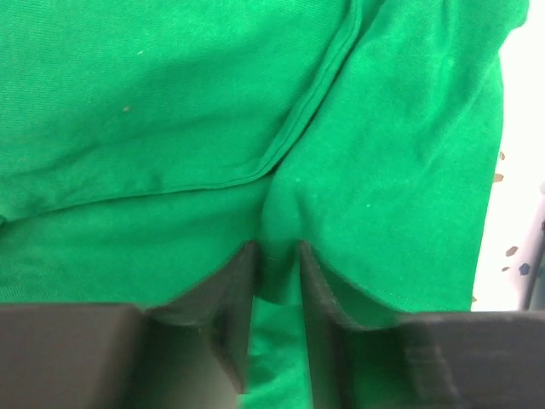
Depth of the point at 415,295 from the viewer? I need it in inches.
Maybe 7.3 inches.
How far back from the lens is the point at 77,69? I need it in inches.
I'd say 4.1 inches.
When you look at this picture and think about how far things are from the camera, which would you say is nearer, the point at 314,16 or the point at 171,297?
Pretty sure it's the point at 314,16.
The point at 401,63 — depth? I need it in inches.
Maybe 5.2 inches.
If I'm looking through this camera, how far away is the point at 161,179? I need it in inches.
Around 5.1 inches.
